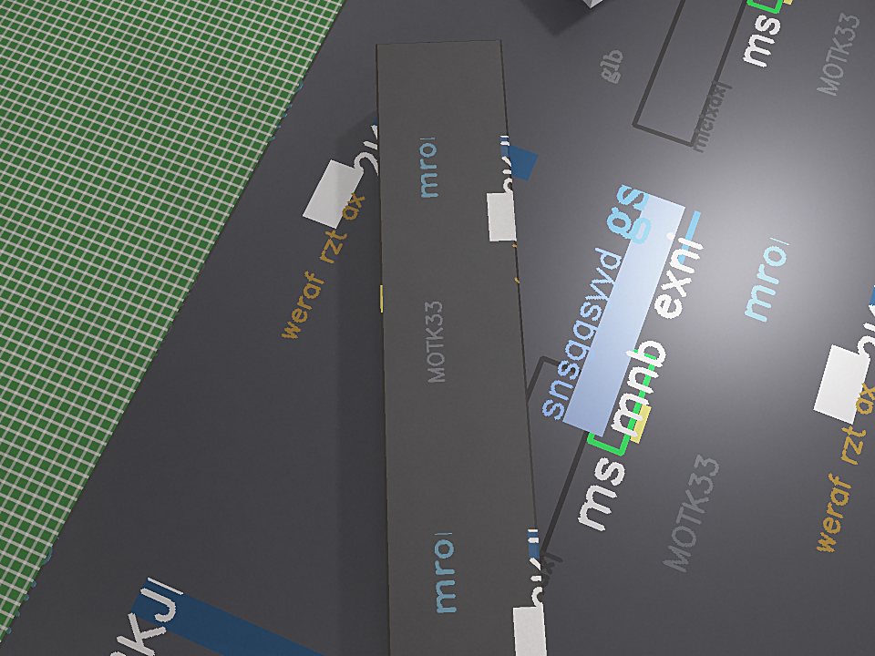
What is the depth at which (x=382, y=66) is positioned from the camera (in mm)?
337

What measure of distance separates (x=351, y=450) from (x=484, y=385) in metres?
0.062

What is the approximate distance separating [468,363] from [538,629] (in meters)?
0.083

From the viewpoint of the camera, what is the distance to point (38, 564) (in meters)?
1.070

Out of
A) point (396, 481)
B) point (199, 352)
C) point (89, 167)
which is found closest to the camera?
point (396, 481)

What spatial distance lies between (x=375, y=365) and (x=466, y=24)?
0.502ft

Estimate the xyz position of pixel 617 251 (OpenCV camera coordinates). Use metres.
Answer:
(0.069, -0.029, 0.357)

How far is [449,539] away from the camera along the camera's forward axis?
11.09 inches

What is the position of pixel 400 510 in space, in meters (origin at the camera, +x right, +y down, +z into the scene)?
(-0.011, 0.055, 0.284)

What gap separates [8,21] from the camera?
1314mm

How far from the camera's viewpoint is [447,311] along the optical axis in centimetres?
30.6

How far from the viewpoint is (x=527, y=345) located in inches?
13.57

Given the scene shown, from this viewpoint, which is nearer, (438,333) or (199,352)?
(438,333)

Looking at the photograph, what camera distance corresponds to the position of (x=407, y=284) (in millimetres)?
309

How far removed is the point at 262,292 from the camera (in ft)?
1.155

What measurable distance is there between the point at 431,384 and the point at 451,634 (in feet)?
0.248

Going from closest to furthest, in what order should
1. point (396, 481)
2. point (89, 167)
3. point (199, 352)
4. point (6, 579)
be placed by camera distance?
point (396, 481)
point (199, 352)
point (6, 579)
point (89, 167)

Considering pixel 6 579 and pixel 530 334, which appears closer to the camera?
pixel 530 334

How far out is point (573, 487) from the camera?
0.328 metres

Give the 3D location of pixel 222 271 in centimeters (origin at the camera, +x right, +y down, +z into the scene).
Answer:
(-8.1, -2.2, 35.5)

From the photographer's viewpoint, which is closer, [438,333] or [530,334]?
[438,333]

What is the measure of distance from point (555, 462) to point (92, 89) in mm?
1139

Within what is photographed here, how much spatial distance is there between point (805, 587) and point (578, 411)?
96mm
